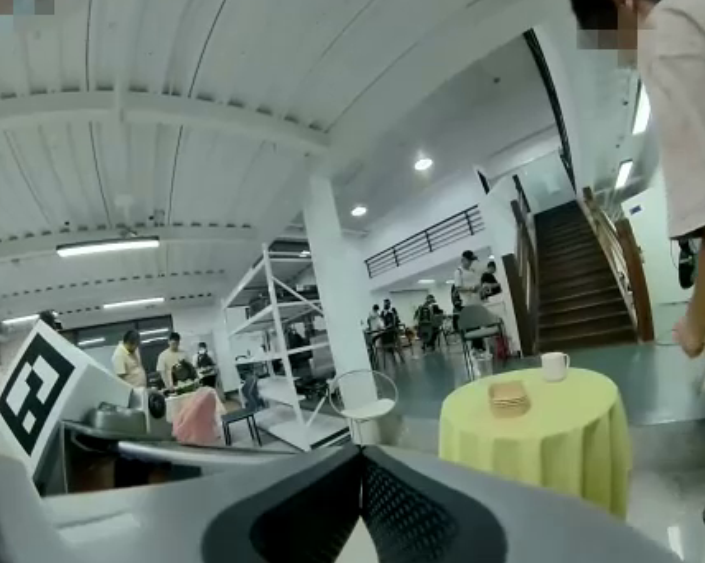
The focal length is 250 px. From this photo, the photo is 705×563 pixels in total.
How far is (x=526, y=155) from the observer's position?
19.540 feet

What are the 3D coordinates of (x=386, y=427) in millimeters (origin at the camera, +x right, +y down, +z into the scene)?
(280, 1223, 1858)

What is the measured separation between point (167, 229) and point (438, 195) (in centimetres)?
713.5

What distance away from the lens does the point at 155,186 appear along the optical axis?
2.114m

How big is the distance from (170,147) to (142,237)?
3.550 ft

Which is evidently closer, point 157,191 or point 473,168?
point 157,191

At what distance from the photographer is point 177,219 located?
2782mm

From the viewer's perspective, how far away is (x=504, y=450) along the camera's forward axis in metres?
0.465

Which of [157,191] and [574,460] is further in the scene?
[157,191]

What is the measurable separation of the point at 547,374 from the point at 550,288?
3359mm

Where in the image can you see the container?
(508, 399)

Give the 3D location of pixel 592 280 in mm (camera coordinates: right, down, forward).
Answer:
(3316, -147, 2655)

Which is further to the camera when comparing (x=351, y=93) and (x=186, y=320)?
(x=186, y=320)

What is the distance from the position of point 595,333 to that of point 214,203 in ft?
15.199

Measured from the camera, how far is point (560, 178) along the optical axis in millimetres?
5291

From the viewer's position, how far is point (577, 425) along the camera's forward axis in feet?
1.308

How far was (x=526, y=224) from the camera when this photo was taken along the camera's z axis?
14.733 feet

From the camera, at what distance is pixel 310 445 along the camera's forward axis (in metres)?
1.868
